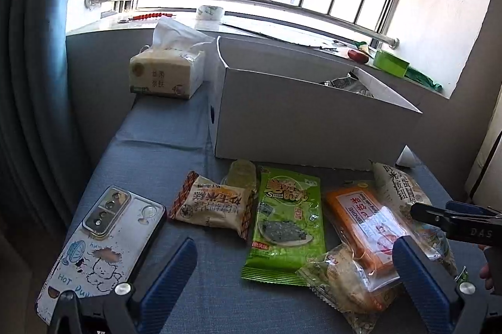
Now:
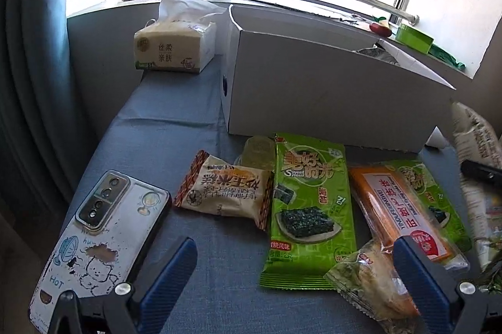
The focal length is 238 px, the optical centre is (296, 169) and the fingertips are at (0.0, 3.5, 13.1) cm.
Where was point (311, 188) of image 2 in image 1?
[288, 207]
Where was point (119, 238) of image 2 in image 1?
[122, 243]
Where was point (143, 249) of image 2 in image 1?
[142, 253]
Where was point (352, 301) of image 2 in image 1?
[320, 294]
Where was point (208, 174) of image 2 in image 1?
[198, 192]
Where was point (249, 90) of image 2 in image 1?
[234, 120]
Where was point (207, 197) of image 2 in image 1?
[197, 211]
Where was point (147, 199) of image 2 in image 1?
[145, 211]
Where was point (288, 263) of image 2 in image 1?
[265, 260]
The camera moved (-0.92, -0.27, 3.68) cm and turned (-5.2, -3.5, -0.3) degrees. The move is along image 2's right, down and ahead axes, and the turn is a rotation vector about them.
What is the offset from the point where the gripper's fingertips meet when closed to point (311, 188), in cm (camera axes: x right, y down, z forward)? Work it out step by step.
Same point in image 1: (288, 207)
Lens distortion: small
Without the rotation = (288, 207) rotated by (5.2, 3.5, 0.3) degrees = (302, 185)
Parallax in x = 302 − 311 = -9 px, too small to triangulate
Depth by eye ≈ 20.6 cm
Right of the camera = (x − centre x) × depth ÷ focal length = (311 − 296) × 20.6 ÷ 238 = 1.3 cm
Down from the camera = (y − centre y) × depth ÷ focal length = (188 − 169) × 20.6 ÷ 238 = 1.6 cm
Offset = (right, down, depth) − fingertips = (1.3, 1.6, 20.6) − (0.0, 3.5, 13.1) = (1.3, -1.9, 7.5) cm
Between the fingers? no
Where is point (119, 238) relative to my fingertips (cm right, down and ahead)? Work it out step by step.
Same point in image 1: (122, 243)
Lens distortion: too large to triangulate
Depth by eye ≈ 13.3 cm
Right of the camera ≈ -12.9 cm
Down from the camera ≈ 5.0 cm
Offset = (right, down, depth) − fingertips = (-12.9, 5.0, 13.3) − (0.0, 3.5, 13.1) = (-12.9, 1.5, 0.2) cm
Between the fingers? no
